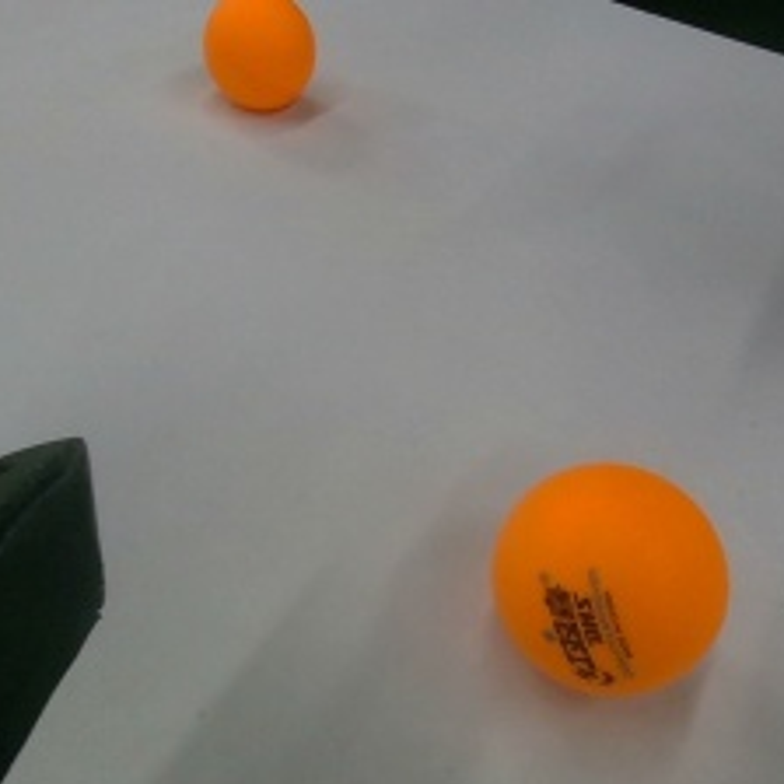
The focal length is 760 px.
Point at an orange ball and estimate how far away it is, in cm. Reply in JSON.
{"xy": [610, 561], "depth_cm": 11.9}
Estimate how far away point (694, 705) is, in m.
0.144
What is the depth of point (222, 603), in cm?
14.7
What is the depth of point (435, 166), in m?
0.269
